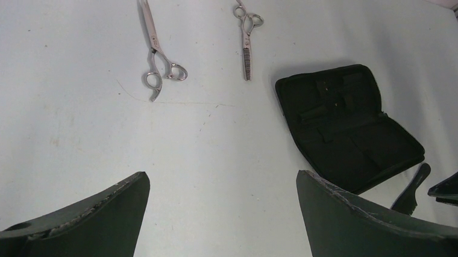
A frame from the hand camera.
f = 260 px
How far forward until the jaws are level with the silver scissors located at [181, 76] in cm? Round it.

Close to 23 centimeters.

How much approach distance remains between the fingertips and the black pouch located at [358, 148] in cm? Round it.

18 centimeters in the pointing direction.

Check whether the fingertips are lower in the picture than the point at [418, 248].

No.

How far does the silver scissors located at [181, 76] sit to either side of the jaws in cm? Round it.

Approximately 6 centimeters to the left.

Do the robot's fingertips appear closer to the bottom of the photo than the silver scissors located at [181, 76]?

Yes.

